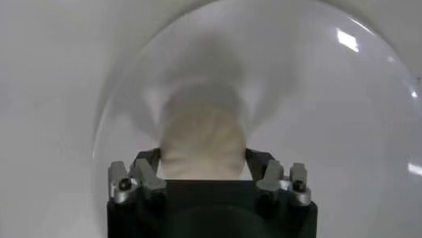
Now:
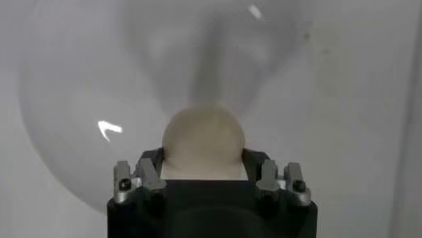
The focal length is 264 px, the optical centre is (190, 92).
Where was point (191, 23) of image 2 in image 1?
[280, 101]
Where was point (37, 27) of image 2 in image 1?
[112, 123]
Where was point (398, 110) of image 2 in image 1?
out of view
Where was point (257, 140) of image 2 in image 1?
[363, 228]
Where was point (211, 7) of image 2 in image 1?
[302, 81]
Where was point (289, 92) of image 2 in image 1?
[397, 169]
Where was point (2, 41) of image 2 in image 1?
[69, 137]
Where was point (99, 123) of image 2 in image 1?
hidden
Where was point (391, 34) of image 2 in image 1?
out of view
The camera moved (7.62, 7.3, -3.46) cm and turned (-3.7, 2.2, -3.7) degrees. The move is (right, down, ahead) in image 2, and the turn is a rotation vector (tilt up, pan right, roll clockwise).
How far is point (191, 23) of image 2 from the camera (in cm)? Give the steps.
Match in image 1: (280, 101)
Lens distortion: small
With the camera's turn undone = (280, 101) rotated by (3.7, -2.2, 3.7) degrees = (269, 89)
Disparity in x = 269 - 191 = 78 px
Pixels from centre = 269 - 190 = 79 px
Depth = (focal length × move right - pixels from centre × move ahead) / disparity = (264 × 7.62 - 79 × (-3.46)) / 78 = (2011.68 - (-273.34)) / 78 = 2285.02 / 78 = 29.3 cm
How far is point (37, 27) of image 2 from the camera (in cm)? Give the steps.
Match in image 1: (112, 123)
Lens distortion: small
With the camera's turn undone = (112, 123) rotated by (3.7, -2.2, 3.7) degrees = (100, 101)
Disparity in y = 101 - 27 = 74 px
Pixels from centre = 101 - 92 = 9 px
Depth = (focal length × move down - pixels from centre × move ahead) / disparity = (264 × 7.3 - 9 × (-3.46)) / 74 = (1927.2 - (-31.14)) / 74 = 1958.34 / 74 = 26.5 cm
